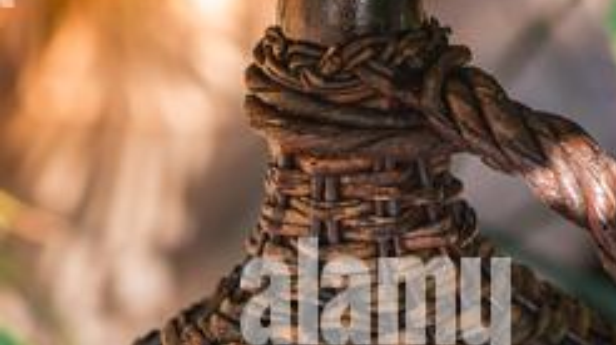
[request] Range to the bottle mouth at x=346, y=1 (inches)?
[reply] 32.3 inches.
